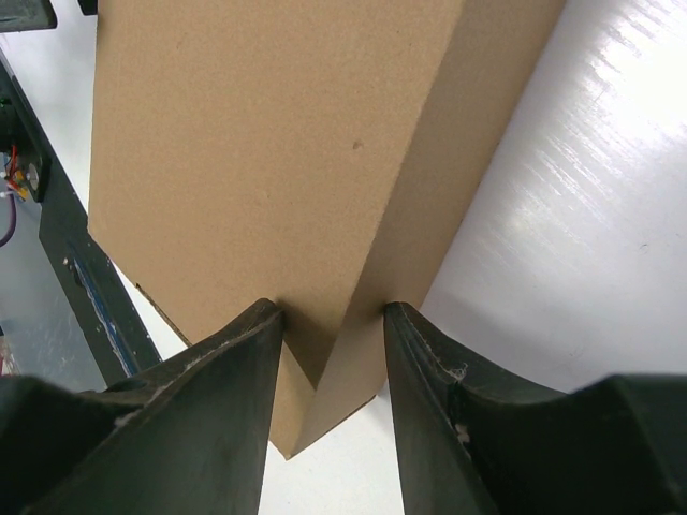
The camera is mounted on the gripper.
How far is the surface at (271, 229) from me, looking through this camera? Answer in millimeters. approximately 144mm
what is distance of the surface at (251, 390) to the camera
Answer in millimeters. approximately 97mm
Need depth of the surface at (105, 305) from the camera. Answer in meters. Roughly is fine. approximately 0.41m
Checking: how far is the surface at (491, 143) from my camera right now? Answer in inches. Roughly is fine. approximately 6in
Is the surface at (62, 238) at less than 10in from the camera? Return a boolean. false
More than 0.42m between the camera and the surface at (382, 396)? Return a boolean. false
